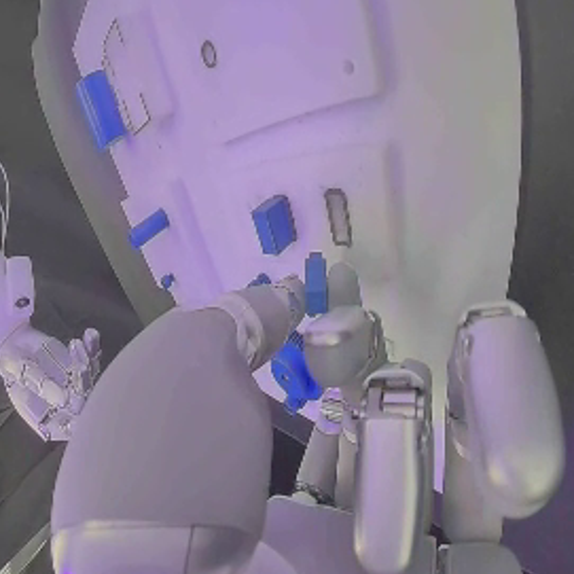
camera-to-pixel (481, 115) distance:
83 millimeters.
pixel (153, 217) depth (from camera):
250 millimeters.
pixel (155, 134) distance from viewpoint:
226 millimeters.
3D distance between pixel (388, 77) and pixel (155, 134):
203 millimeters.
shallower of pixel (325, 54) and pixel (155, 193):
Pixel (325, 54).
less depth (pixel (164, 147) vs pixel (388, 77)):
Pixel (388, 77).
